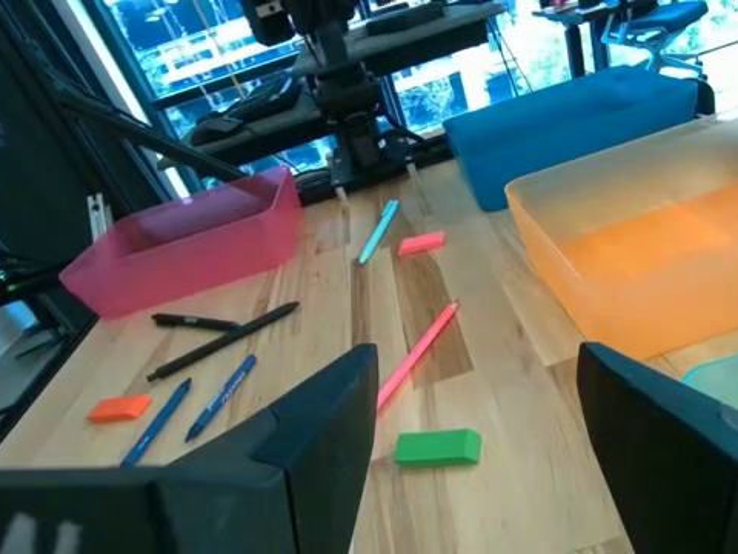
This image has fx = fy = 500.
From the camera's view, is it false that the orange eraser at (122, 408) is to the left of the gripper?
no
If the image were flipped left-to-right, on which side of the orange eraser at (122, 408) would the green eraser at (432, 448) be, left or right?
left
